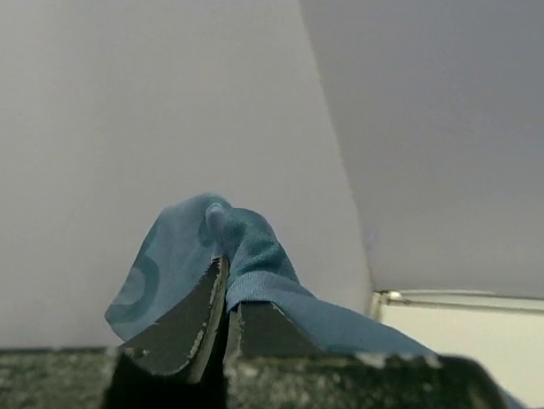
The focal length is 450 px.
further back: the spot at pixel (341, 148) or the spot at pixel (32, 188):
The spot at pixel (341, 148)
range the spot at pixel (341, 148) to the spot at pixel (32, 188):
19.9 inches
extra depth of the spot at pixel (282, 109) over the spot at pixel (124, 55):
8.1 inches
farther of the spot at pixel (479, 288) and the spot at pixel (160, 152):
The spot at pixel (479, 288)
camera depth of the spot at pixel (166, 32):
15.4 inches
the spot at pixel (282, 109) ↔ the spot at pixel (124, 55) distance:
9.5 inches
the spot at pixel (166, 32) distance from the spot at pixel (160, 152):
4.1 inches
